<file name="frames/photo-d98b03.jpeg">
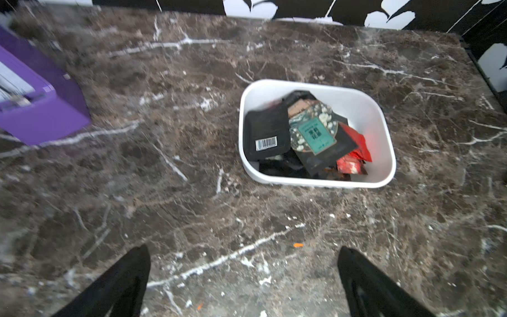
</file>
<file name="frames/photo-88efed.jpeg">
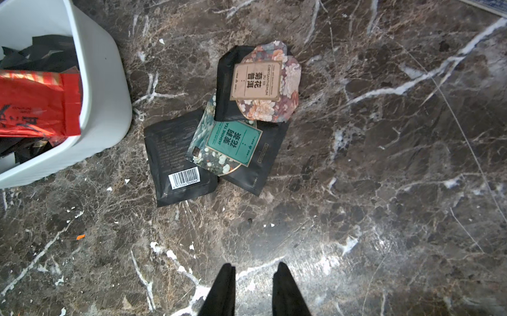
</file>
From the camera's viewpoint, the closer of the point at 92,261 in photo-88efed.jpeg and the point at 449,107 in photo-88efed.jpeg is the point at 449,107 in photo-88efed.jpeg.
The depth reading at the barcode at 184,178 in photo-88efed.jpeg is 218 mm.
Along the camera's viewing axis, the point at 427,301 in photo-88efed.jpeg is 169 mm out.
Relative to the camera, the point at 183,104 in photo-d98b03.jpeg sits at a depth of 348 mm.
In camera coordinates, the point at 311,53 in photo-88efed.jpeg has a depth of 194 mm.
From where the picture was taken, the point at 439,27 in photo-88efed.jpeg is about 171 mm away.
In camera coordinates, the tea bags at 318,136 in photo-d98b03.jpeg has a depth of 290 mm.
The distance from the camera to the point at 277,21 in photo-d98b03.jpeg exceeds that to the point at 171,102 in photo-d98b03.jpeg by 116 mm.
